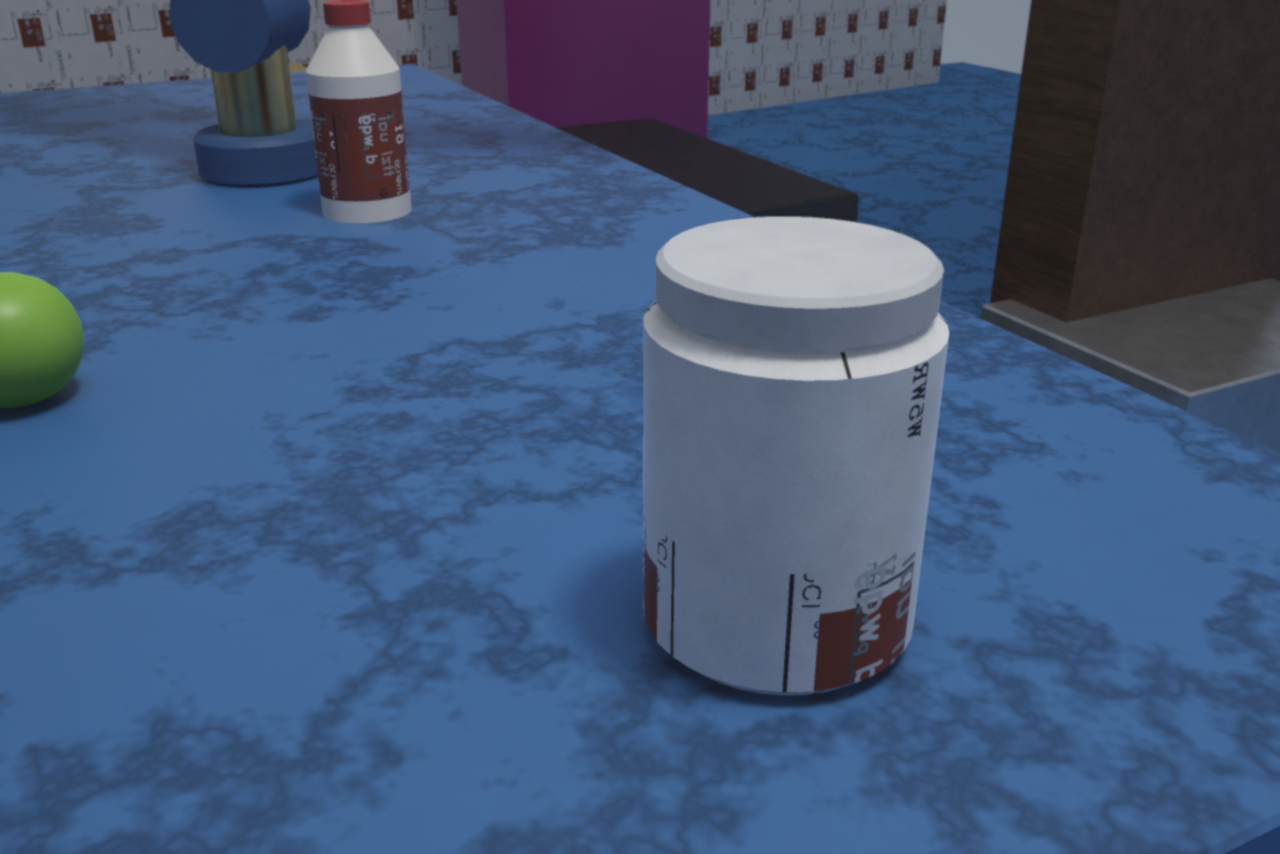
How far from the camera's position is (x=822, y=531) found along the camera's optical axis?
31.5cm

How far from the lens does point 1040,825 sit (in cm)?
29.9

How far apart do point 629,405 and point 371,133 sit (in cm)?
35.8

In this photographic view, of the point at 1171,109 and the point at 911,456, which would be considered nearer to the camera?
the point at 911,456

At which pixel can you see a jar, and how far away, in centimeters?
[789,448], 30.5 centimeters

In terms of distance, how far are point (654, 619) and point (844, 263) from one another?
0.403ft

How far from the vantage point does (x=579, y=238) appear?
30.42 inches

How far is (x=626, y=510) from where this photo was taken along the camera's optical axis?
0.446 m

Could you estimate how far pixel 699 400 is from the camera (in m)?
0.310

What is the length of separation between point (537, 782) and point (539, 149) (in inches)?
30.78

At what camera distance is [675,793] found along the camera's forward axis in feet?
1.016

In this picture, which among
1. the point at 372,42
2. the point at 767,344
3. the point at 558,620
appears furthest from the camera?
the point at 372,42

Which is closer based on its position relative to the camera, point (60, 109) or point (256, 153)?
point (256, 153)

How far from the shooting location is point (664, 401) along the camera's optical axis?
0.322 metres

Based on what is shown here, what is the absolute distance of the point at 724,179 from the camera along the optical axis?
70.88 inches

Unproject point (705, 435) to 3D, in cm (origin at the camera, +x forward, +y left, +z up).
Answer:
(31.3, -1.8, -0.2)

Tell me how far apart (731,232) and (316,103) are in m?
0.522

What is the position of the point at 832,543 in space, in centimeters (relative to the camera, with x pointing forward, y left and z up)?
(31.8, -5.2, -3.2)
